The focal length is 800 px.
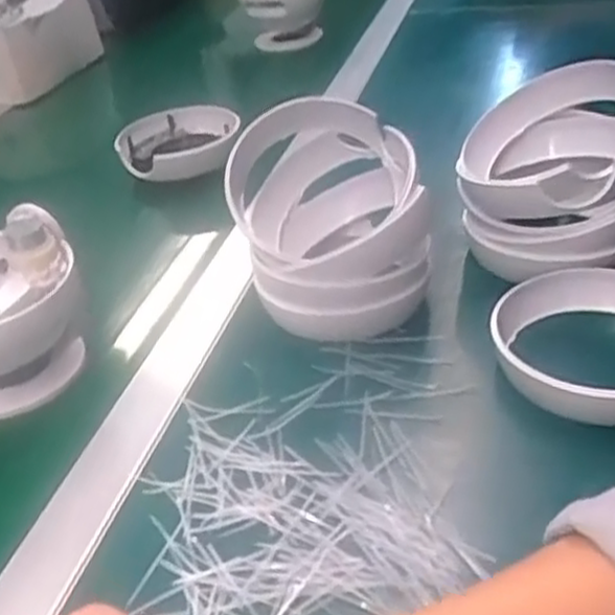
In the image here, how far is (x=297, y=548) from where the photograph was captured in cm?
38.1

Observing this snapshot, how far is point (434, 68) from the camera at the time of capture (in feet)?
2.727

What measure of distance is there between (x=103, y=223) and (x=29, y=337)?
615 mm

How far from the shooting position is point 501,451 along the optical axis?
1.383 ft

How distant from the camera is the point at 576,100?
1.843 feet

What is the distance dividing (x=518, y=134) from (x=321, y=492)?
0.327 meters

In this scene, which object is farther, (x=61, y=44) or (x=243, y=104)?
(x=243, y=104)

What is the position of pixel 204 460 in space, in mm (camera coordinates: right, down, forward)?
(-56, 83, 432)

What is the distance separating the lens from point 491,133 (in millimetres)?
599

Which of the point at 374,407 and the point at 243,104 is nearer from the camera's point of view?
the point at 374,407

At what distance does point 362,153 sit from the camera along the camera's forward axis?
1.790 feet

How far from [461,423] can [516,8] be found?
78.1 centimetres

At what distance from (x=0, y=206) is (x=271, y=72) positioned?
63.5cm

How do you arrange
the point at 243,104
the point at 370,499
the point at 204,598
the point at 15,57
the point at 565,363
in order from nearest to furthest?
the point at 204,598 → the point at 370,499 → the point at 565,363 → the point at 15,57 → the point at 243,104

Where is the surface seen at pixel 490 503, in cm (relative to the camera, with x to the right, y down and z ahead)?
(8.7, 9.4, 39.1)

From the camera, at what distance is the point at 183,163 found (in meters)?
0.673

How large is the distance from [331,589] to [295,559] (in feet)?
0.075

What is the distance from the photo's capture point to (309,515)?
397 millimetres

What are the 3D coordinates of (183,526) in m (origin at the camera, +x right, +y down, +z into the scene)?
(-0.062, 0.109, 0.397)

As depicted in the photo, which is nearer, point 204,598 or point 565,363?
point 204,598

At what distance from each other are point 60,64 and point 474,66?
48.6 centimetres

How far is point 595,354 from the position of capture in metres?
0.505

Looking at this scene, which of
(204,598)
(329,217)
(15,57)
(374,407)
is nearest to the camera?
(204,598)
